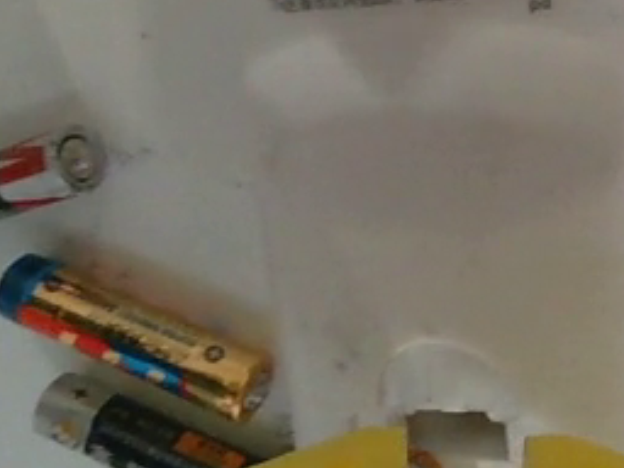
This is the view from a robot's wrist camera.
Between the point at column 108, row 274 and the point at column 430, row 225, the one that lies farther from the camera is the point at column 108, row 274.
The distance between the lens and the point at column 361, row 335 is 110 mm.
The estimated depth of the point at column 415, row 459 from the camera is 111 mm.
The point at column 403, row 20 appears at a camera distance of 95 mm.
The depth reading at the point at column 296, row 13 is 101 mm.
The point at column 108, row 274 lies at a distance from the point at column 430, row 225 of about 66 mm.
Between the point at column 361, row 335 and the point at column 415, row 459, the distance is 15 mm.
